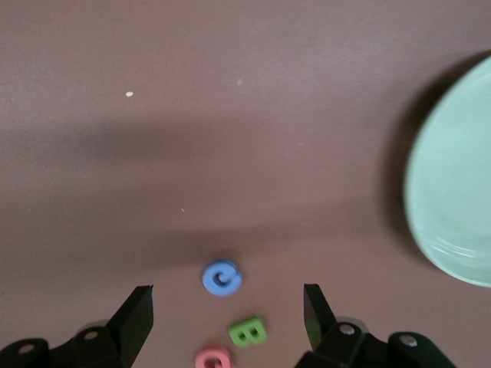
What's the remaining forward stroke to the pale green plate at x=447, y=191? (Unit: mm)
around 89 mm

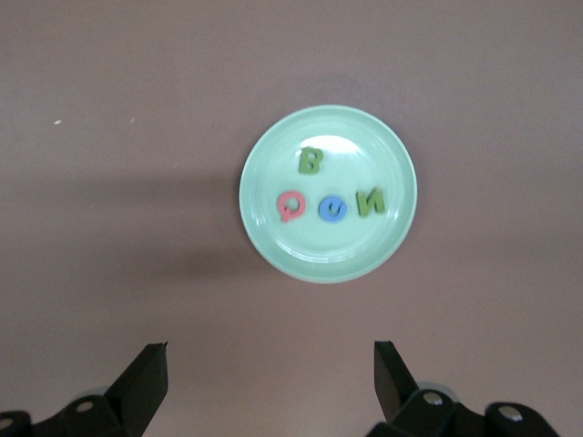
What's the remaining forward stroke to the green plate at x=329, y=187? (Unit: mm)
around 256 mm

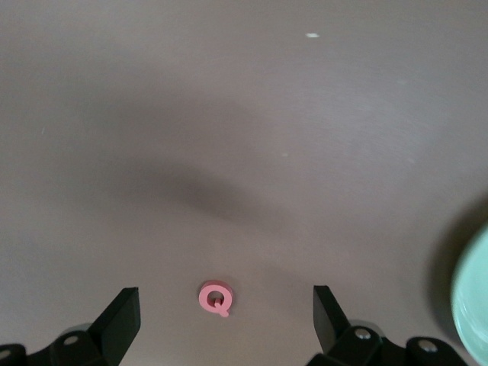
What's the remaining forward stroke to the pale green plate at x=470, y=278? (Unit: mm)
around 103 mm

